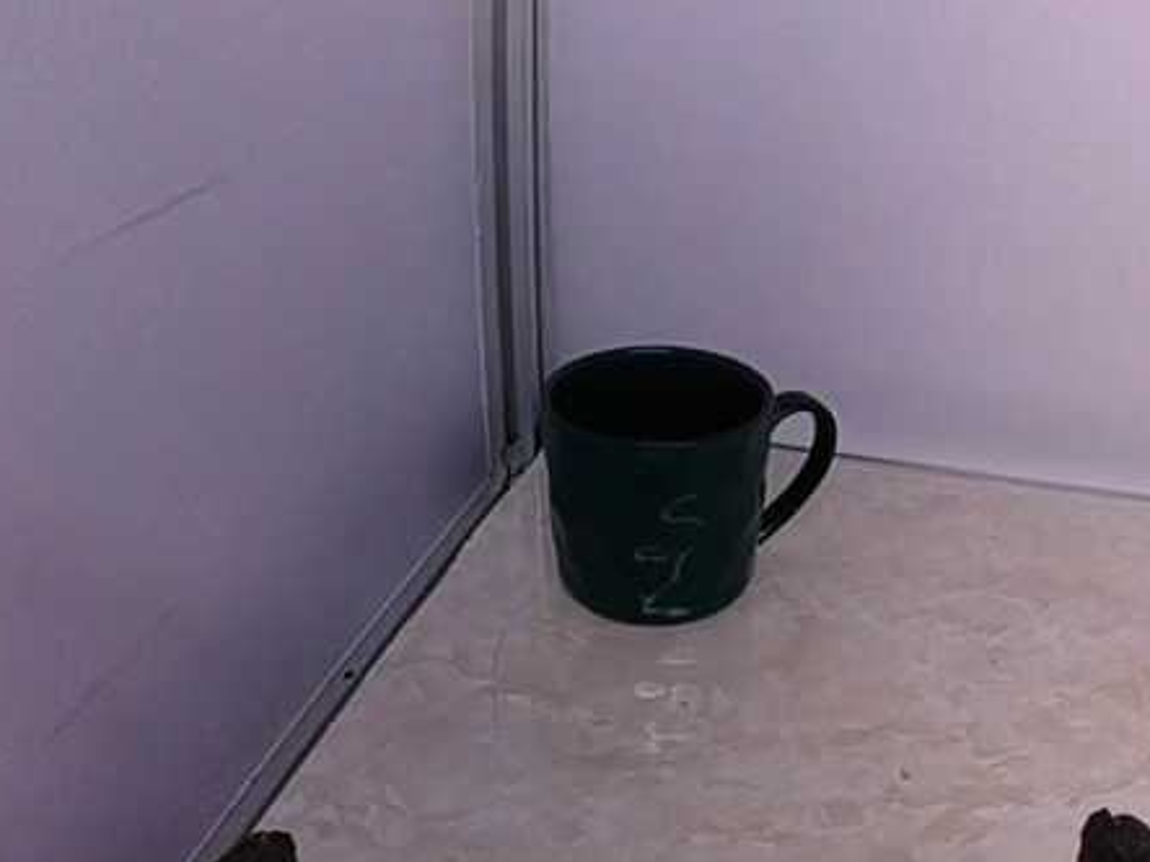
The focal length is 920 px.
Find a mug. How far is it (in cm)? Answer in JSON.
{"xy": [628, 446], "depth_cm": 31.2}
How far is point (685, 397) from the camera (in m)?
0.38
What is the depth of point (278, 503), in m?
0.33
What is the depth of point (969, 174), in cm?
43.2
